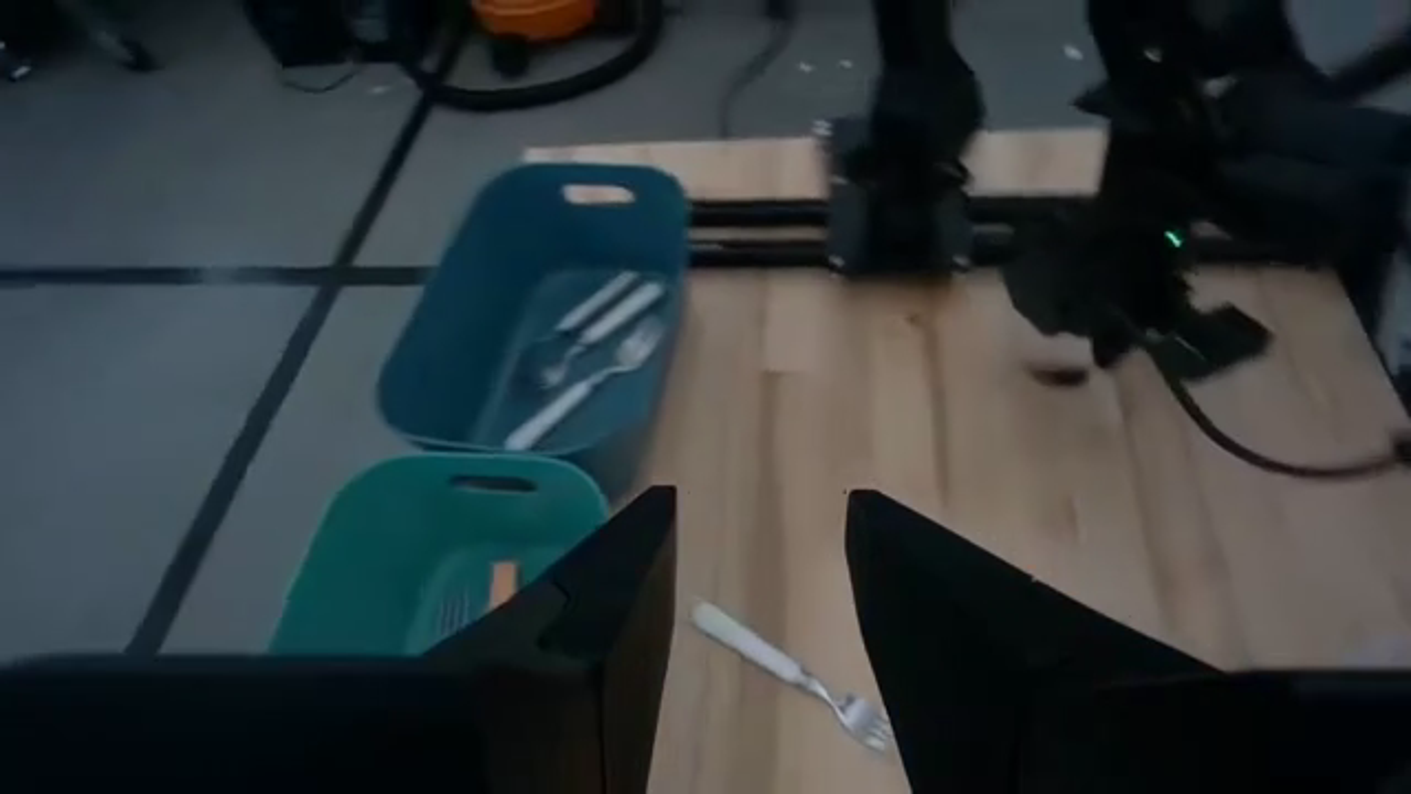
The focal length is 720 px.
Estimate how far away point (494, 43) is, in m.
2.391
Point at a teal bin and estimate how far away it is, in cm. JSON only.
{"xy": [444, 521], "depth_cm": 50.9}
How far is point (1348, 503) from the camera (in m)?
0.490
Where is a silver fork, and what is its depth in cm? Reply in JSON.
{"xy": [860, 715], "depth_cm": 45.4}
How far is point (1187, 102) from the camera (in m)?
0.362
